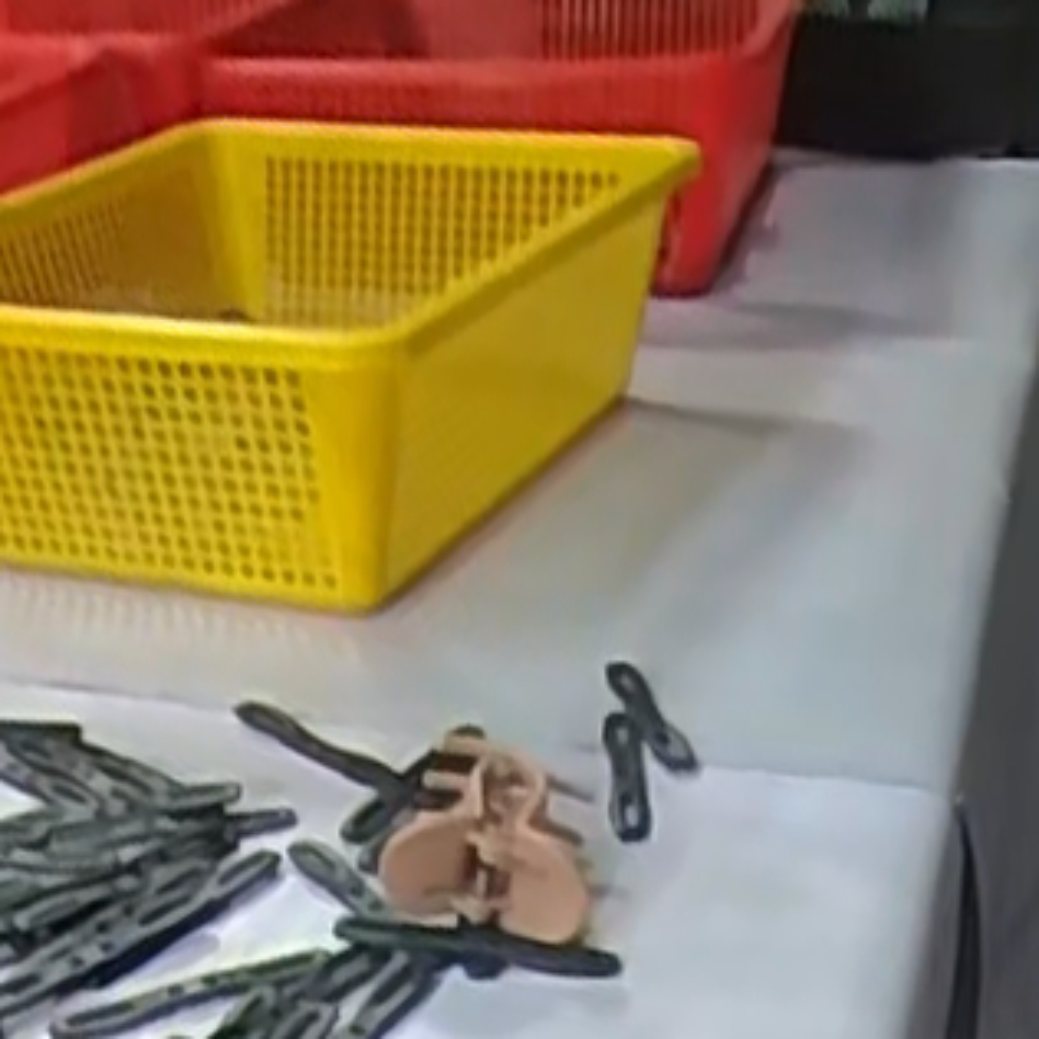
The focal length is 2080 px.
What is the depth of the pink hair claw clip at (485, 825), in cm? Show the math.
Endpoints: (377, 864), (589, 866)
Real span ≈ 5.4 cm
Span in pixels = √((589 − 377)² + (866 − 864)²) = 212 px
Distance from the camera = focal length × real span ÷ span in pixels = 2080 × 5.4 ÷ 212 = 53.0 cm
